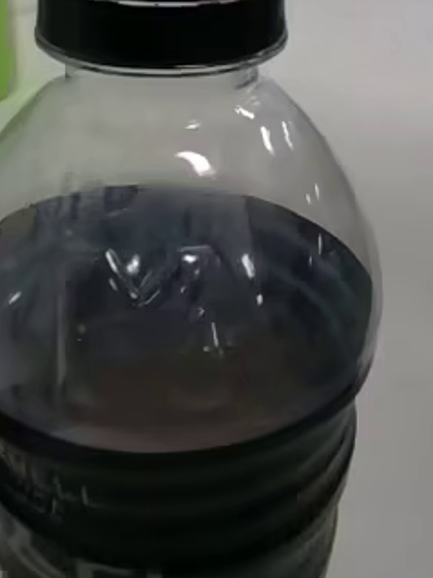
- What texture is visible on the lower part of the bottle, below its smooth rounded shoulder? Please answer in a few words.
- Horizontal ridges
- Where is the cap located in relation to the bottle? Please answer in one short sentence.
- The cap is on top of the bottle.
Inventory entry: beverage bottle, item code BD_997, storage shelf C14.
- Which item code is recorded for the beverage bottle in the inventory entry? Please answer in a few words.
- BD_997
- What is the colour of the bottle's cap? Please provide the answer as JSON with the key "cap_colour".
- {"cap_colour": "black"}
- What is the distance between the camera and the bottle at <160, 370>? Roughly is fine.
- 0.09 metres.
